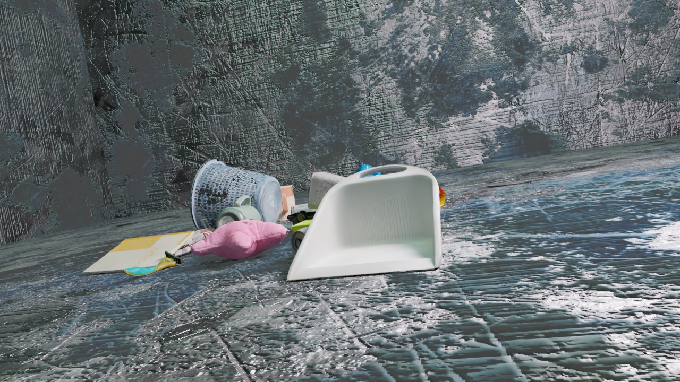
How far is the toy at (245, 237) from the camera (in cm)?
96.2
